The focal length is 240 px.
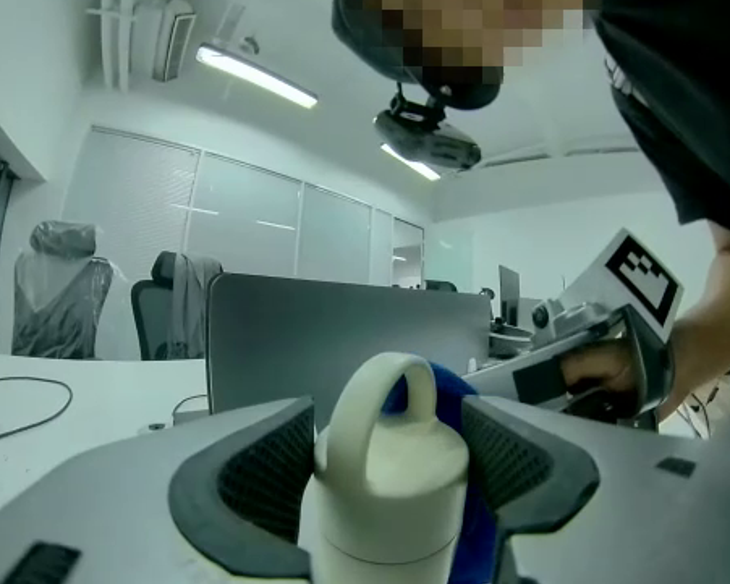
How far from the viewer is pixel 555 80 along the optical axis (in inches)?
66.28

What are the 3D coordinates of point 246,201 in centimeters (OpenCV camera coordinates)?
(-124.6, -93.5, 235.1)

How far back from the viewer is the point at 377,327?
40.1cm

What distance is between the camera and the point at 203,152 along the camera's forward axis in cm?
200.2

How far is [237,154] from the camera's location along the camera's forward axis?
222.8 centimetres

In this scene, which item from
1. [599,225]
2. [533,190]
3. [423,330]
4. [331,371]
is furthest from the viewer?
[533,190]

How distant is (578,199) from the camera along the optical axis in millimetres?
2686

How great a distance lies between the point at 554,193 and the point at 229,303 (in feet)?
14.24

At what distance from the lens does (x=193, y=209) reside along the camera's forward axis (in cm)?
201.4

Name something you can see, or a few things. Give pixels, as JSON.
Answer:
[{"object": "drink container", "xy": [379, 518]}]

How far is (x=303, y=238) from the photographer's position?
2.81 meters

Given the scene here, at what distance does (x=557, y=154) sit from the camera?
2.83 metres

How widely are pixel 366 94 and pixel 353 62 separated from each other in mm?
521

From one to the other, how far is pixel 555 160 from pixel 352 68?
3.30 metres

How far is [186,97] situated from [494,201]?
14.683 feet

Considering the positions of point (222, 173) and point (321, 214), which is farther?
point (321, 214)

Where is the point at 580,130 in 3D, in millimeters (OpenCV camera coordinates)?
(2964, -2259, 2252)
